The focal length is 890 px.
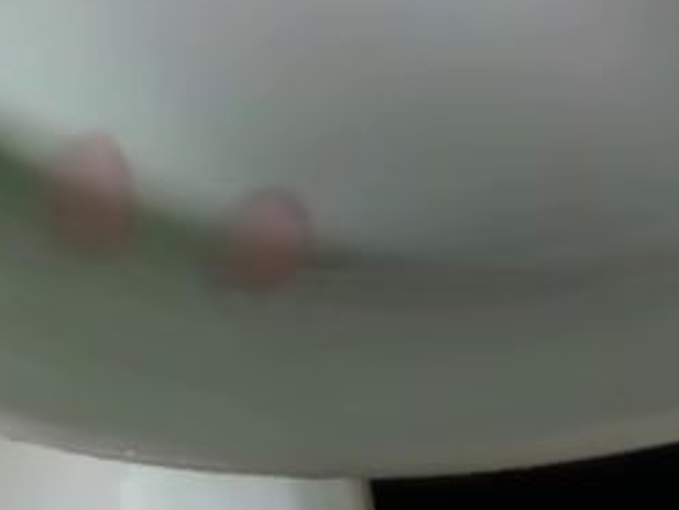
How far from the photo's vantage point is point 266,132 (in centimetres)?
10.2

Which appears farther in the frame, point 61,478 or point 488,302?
point 61,478

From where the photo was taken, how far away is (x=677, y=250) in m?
0.089

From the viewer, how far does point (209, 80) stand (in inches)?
4.08

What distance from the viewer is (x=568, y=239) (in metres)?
0.093

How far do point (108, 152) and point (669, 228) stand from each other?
64 mm

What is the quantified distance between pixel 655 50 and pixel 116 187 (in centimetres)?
6.2

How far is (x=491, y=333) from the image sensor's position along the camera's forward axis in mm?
91

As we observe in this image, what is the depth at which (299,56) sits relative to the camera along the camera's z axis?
0.101 metres

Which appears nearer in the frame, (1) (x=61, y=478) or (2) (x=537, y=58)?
(2) (x=537, y=58)

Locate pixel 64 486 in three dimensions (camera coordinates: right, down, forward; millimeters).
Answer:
(-36, 30, 115)

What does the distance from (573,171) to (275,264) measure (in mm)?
34

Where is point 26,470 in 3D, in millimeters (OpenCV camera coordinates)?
(-42, 29, 117)

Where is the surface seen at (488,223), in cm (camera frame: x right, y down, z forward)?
(1.6, -0.3, 9.6)

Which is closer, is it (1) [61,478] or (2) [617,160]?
(2) [617,160]

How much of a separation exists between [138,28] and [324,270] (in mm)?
36

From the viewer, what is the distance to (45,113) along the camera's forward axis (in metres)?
0.109

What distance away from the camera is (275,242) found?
0.101 meters

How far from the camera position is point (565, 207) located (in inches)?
3.68
